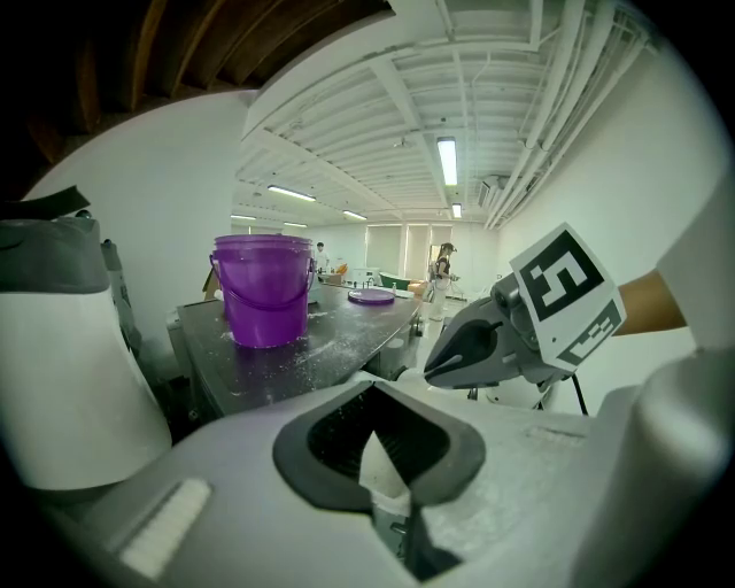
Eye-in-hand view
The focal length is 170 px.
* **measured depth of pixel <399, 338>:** 34 cm
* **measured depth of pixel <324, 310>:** 43 cm
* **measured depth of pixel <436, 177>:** 234 cm
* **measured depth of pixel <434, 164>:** 202 cm
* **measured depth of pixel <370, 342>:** 28 cm
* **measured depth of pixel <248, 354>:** 21 cm
